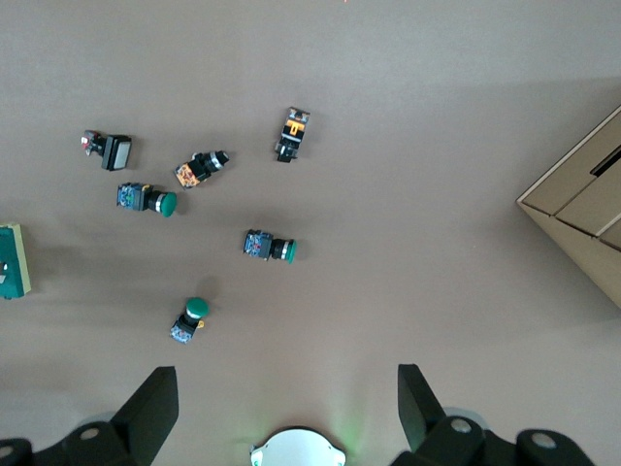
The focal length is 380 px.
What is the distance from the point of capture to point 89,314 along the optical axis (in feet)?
2.143

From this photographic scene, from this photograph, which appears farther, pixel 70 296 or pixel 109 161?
pixel 70 296

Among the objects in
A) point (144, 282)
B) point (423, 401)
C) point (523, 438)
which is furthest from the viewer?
point (144, 282)

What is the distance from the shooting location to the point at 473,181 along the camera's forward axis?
0.570m

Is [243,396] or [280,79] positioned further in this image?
[243,396]

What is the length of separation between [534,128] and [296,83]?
351mm

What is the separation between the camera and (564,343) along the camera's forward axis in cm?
66.9

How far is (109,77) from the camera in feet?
1.714

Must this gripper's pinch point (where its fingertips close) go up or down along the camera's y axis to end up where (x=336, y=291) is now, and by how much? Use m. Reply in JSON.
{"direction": "down", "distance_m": 0.037}

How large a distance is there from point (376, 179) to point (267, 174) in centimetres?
16.6

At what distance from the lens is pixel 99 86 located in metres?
0.526

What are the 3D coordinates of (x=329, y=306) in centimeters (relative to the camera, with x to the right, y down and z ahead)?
(2.8, 12.3, 64.5)

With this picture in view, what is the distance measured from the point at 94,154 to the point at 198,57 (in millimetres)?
215

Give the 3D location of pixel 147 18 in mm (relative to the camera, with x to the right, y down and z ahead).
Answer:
(-221, -288, 498)

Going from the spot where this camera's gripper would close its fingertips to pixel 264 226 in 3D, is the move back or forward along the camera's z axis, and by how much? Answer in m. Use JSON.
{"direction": "forward", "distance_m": 0.433}

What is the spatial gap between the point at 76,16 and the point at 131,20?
7.3 cm

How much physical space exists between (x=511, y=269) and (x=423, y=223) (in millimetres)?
175

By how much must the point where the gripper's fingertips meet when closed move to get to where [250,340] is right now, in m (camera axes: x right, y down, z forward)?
(-0.100, 0.129, 0.505)

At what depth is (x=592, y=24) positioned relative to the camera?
498 mm

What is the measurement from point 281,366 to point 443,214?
1.289ft

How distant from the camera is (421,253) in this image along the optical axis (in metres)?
0.612

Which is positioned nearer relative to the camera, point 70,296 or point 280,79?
point 280,79

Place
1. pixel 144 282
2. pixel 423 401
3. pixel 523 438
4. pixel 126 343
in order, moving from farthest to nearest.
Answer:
pixel 126 343
pixel 144 282
pixel 423 401
pixel 523 438

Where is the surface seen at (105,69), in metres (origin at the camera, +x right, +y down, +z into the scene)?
(-0.290, -0.230, 0.519)

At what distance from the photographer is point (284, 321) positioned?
0.656 metres

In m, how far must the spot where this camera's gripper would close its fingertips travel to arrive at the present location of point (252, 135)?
0.443

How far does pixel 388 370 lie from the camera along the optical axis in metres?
0.690
